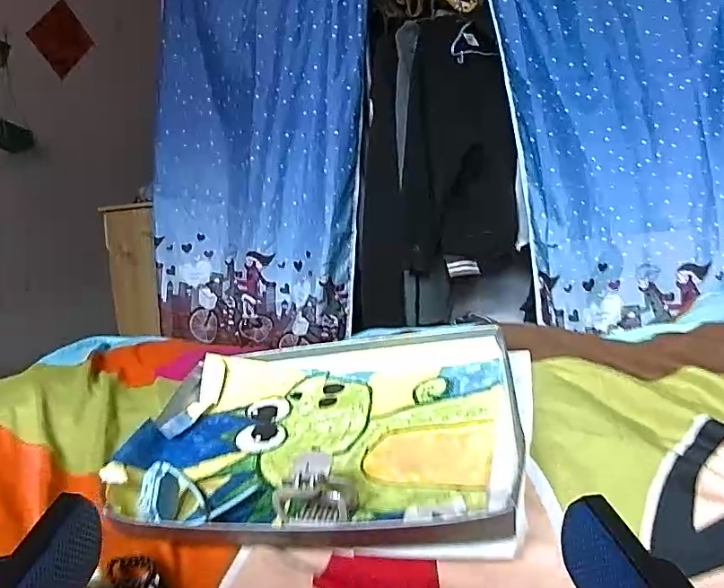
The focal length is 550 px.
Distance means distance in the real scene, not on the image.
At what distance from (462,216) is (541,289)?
0.257 meters

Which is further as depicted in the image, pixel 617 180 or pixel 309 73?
pixel 309 73

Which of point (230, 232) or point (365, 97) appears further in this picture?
point (230, 232)

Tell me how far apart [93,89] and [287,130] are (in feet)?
5.822

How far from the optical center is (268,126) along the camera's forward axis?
4.310ft

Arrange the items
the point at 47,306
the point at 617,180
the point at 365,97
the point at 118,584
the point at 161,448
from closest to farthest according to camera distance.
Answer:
the point at 118,584 < the point at 161,448 < the point at 617,180 < the point at 365,97 < the point at 47,306

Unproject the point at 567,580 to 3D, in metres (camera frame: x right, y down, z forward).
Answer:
(0.153, 0.204, 0.343)

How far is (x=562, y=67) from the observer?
42.26 inches

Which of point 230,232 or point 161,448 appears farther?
point 230,232

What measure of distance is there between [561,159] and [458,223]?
11.58 inches

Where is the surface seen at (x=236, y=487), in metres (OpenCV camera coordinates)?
(-0.112, 0.173, 0.464)

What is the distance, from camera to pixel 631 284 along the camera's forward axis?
110.8cm

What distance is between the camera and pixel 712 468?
0.377 m

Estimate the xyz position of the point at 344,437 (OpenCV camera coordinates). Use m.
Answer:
(-0.016, 0.133, 0.498)

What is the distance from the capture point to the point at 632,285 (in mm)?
1107

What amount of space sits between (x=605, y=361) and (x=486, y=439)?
18.1cm

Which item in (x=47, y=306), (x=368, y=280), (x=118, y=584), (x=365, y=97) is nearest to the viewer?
(x=118, y=584)

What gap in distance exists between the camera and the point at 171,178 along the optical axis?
1436mm

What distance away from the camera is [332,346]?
598 millimetres

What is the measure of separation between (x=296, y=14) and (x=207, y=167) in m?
0.472

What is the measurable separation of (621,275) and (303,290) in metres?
0.752

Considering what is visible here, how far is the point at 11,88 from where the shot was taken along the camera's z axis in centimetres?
198.7

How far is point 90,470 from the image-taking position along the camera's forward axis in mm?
519
